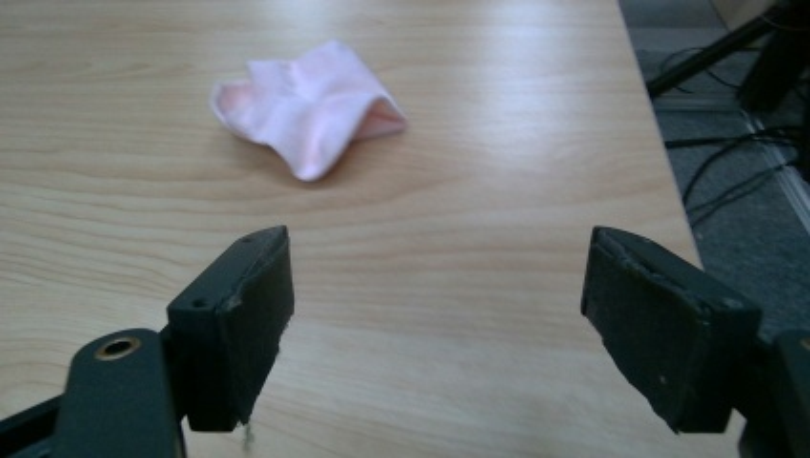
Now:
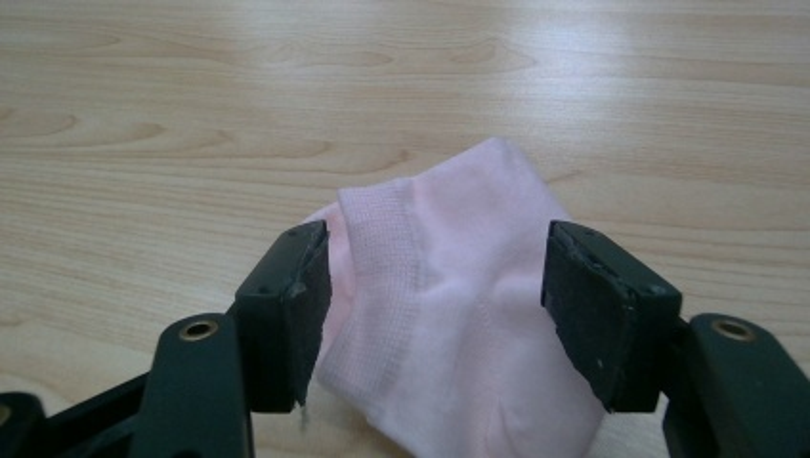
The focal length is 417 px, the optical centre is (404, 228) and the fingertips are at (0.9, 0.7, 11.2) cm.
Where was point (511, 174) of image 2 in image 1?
[339, 53]
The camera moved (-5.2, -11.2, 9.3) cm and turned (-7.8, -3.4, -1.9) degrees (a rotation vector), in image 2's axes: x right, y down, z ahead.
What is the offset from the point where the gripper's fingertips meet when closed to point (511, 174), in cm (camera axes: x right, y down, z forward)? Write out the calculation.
In image 1: (339, 53)
Lens distortion: small
Corrected for the turn = (339, 53) rotated by (7.8, 3.4, 1.9) degrees = (368, -18)
Disparity in y = -18 - 174 = -192 px
Pixels from centre = -18 - 228 = -246 px
Depth = (focal length * move down - pixels from centre * move ahead) / disparity = (417 * (-11.2) - (-246) * 9.3) / (-192) = (-4670.4 - (-2287.8)) / (-192) = -2382.6 / (-192) = 12.4 cm
Right of the camera = (x - centre x) * depth / focal length = (511 - 404) * 12.4 / 417 = 3.2 cm
Down from the camera = (y - centre y) * depth / focal length = (174 - 228) * 12.4 / 417 = -1.6 cm
Offset = (right, down, depth) - fingertips = (3.2, -1.6, 12.4) - (0.9, 0.7, 11.2) = (2.3, -2.3, 1.2) cm
Is that point where the fingertips would close? no
